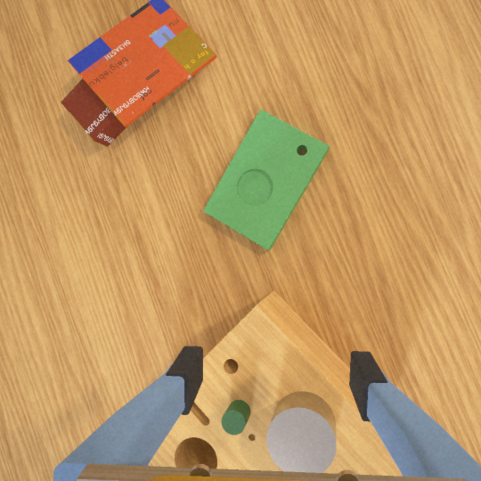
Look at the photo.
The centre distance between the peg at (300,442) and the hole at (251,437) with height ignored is 0.036 m.
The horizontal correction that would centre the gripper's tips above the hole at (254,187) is 0.111 m.
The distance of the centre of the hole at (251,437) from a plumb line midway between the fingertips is 0.075 m.
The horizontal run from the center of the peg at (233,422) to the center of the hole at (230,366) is 0.030 m.
